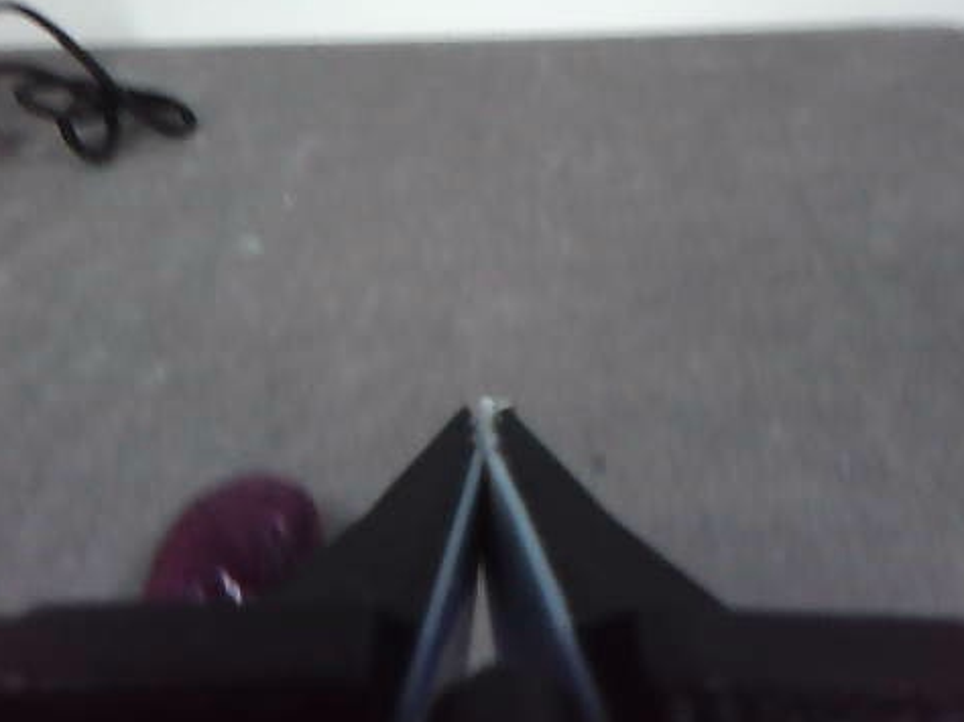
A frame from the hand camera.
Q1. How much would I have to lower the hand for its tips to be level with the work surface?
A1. ~133 millimeters

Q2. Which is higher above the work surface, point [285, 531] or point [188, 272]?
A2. point [285, 531]

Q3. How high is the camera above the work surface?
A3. ~222 millimeters

